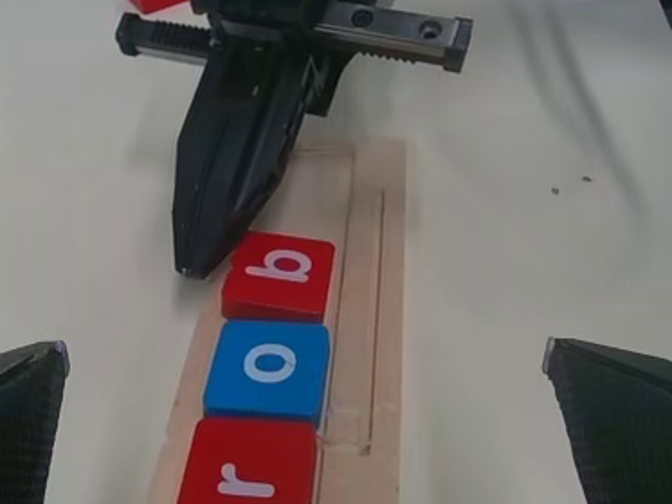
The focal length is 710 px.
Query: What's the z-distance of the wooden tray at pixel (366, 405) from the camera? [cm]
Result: It's about 19.4 centimeters away.
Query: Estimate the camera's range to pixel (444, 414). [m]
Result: 0.201 meters.
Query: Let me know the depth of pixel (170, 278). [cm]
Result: Depth: 23.0 centimeters.
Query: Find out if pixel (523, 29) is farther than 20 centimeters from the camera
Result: yes
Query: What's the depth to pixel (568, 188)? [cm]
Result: 27.7 centimeters.
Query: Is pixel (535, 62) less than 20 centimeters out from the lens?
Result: no
